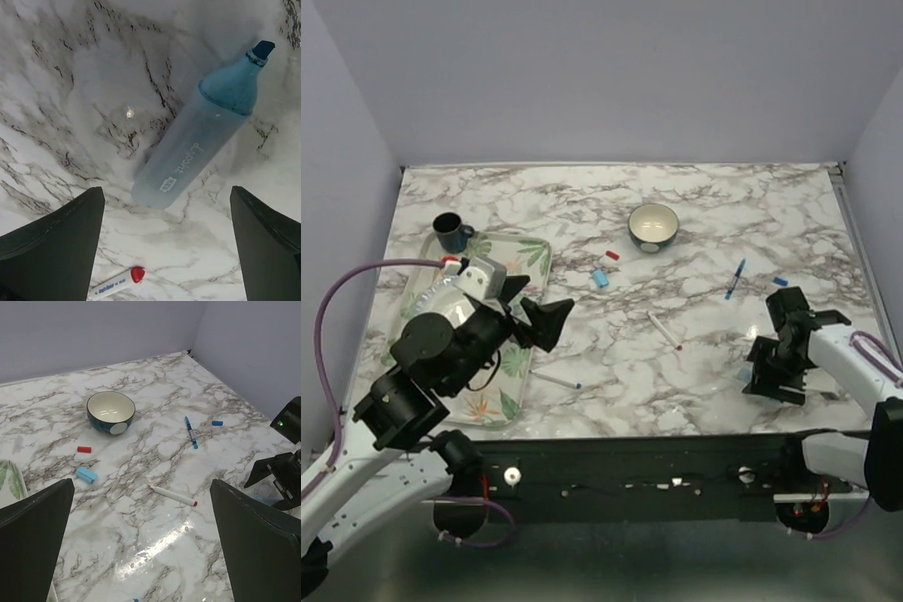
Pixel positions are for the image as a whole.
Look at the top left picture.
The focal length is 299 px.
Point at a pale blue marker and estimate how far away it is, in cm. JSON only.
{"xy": [196, 135], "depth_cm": 11.6}
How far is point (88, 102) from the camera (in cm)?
12.3
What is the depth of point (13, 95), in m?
0.12
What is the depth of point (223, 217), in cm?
19.1
